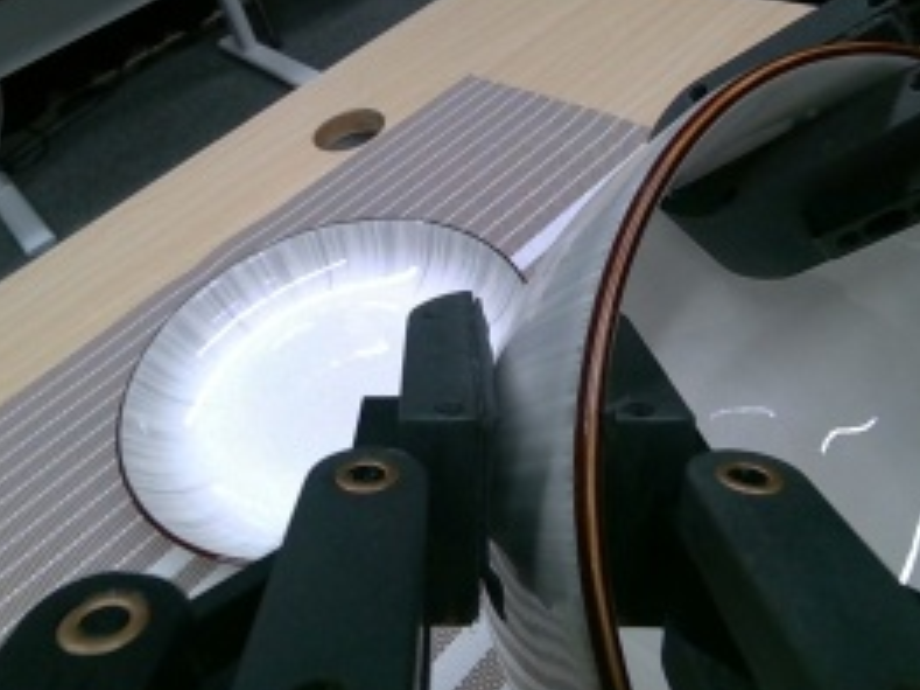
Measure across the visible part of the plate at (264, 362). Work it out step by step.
True span ≈ 17.9 cm
Edge pixels: (142, 505), (448, 227)
Apparent span = √((448 − 142)² + (505 − 227)²) = 413 px
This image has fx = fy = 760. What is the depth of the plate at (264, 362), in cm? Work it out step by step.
Distance from the camera = focal length × true span ÷ apparent span = 760 × 17.9 ÷ 413 = 32.9 cm
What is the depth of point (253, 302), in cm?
37.6
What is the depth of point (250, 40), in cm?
204.3
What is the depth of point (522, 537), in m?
0.069
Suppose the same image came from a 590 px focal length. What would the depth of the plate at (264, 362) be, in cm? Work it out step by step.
Distance from the camera = focal length × true span ÷ apparent span = 590 × 17.9 ÷ 413 = 25.6 cm
